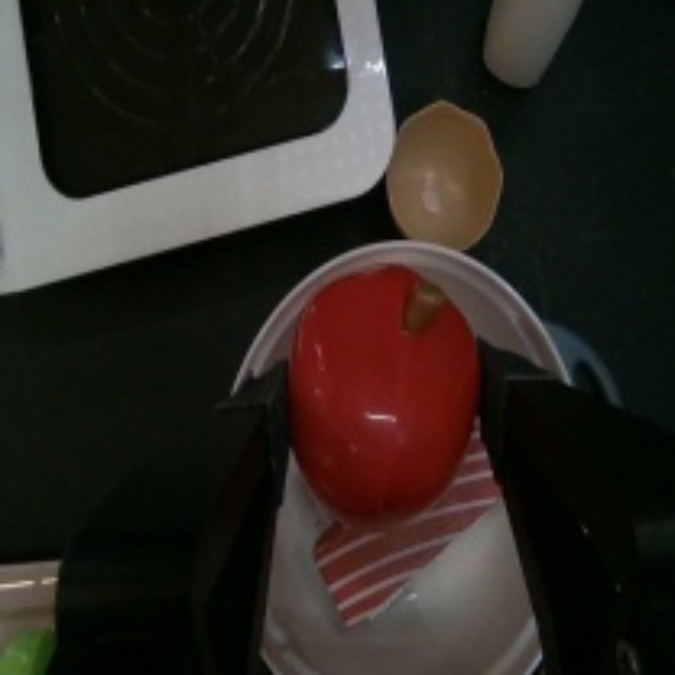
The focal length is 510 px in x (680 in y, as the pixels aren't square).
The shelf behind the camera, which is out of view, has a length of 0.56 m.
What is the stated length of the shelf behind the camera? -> 0.56 m
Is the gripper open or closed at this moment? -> The gripper is partly open, with its fingers closed around an object.
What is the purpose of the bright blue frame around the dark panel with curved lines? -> The frame around that dark panel is white, not bright blue.
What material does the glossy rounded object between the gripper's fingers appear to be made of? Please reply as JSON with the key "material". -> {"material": "plastic"}
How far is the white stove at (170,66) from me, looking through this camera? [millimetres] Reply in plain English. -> Somewhere near 185 millimeters.
